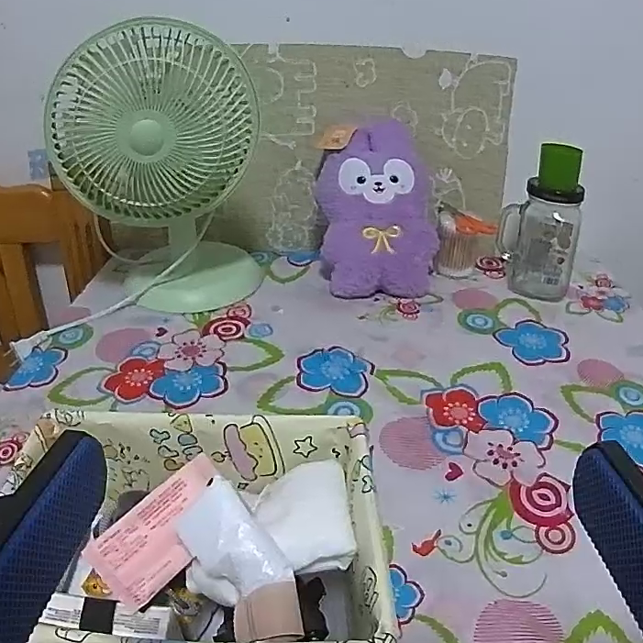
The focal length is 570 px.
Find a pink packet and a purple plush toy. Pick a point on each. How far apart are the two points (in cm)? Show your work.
Pink packet: at (138, 555), depth ≈ 24.0 cm
Purple plush toy: at (373, 186), depth ≈ 66.2 cm
Gap in the image plane ≈ 27.9 cm
Depth gap = 66.2 − 24.0 = 42.2 cm
Total distance = √(gap in the image plane² + depth gap²) = √(27.9² + 42.2²) = 50.6 cm
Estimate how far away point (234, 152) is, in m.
0.544
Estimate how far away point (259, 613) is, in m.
0.209
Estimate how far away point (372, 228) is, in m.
0.651
